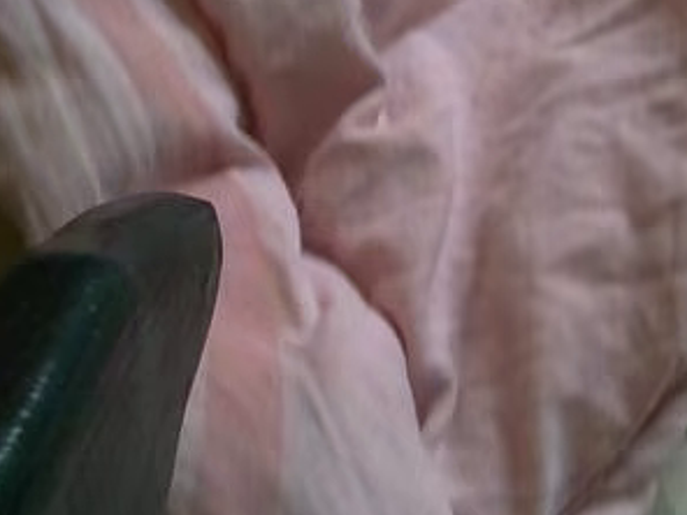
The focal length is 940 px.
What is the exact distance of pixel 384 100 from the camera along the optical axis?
17.0 centimetres

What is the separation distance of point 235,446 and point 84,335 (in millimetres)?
62

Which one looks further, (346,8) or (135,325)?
(346,8)

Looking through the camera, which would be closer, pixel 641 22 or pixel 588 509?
pixel 588 509

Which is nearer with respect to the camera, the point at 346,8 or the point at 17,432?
the point at 17,432

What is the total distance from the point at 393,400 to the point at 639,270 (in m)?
0.048

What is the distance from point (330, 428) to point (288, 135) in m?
0.054

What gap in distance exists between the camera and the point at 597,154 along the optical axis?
16.3 centimetres

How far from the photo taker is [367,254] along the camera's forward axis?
155 millimetres

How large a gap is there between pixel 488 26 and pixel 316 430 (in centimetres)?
9.3

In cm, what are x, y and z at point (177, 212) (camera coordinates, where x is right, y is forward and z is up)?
(-1.8, 10.3, 0.5)

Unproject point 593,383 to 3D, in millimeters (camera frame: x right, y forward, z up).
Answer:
(40, 149, -20)

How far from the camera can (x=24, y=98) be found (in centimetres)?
14.7

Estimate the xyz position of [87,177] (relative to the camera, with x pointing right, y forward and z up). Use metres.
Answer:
(-0.039, 0.146, 0.012)

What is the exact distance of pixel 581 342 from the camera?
150mm

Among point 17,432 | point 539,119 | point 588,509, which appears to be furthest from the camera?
point 539,119

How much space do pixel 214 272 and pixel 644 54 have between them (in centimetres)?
10.1

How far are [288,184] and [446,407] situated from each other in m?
0.047

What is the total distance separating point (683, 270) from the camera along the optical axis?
0.153 metres

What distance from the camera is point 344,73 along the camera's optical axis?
0.168 metres

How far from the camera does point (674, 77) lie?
0.167 m

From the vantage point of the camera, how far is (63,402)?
0.216 feet

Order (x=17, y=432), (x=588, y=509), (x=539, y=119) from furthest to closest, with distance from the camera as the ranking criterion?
(x=539, y=119), (x=588, y=509), (x=17, y=432)
